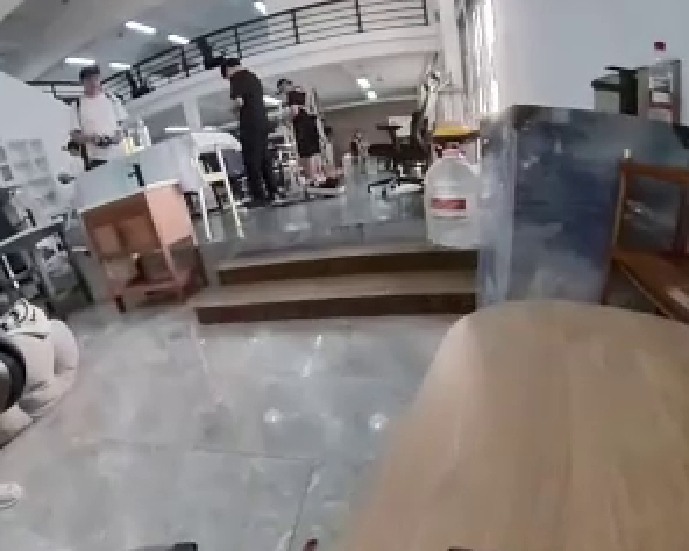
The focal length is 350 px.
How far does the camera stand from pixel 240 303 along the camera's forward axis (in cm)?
185.8

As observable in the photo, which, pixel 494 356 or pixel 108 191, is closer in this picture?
pixel 494 356

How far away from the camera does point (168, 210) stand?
223.7 centimetres

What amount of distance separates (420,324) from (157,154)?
6.959 ft

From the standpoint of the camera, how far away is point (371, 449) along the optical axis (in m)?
0.900

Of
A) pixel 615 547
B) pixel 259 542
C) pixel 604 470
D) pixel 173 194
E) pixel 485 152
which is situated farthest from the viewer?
pixel 173 194

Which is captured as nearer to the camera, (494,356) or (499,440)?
(499,440)

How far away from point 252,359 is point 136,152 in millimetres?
1909

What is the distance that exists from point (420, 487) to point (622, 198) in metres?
0.986

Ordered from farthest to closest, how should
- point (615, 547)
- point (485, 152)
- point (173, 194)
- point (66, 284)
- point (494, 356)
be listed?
point (66, 284) → point (173, 194) → point (485, 152) → point (494, 356) → point (615, 547)

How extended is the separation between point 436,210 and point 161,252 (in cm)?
168.5

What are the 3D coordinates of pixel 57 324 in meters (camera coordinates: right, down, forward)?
(-1.345, 0.152, 1.367)

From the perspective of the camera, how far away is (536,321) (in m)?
0.540

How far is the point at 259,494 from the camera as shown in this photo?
0.777 metres

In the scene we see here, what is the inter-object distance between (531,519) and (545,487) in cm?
3.9

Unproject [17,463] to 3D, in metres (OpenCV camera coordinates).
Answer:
(-1.276, 0.639, 0.905)

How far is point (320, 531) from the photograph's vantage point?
660mm

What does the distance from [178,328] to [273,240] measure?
2.955ft

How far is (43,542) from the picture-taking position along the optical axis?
60.1cm

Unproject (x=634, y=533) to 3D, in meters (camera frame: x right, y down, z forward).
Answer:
(0.242, 0.186, 0.189)

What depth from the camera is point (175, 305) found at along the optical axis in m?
2.271

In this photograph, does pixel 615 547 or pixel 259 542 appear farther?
pixel 259 542

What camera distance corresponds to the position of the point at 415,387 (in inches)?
45.71
